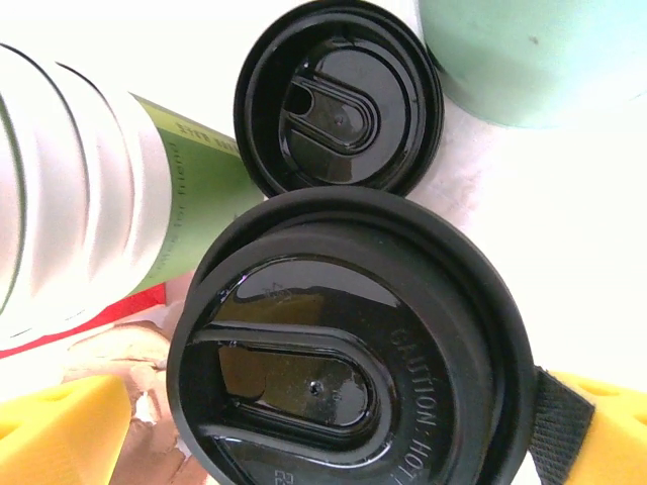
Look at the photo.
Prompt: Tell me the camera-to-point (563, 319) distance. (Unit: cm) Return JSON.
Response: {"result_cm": 17.5}

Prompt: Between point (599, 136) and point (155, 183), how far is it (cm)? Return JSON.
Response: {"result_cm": 17.4}

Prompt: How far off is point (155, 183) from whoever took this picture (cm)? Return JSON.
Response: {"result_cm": 12.0}

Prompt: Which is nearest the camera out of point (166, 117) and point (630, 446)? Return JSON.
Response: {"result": "point (630, 446)"}

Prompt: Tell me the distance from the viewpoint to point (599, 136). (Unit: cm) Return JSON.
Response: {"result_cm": 16.3}

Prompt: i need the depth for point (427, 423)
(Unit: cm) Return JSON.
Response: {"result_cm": 7.7}

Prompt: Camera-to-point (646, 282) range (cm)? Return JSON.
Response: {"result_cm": 16.4}

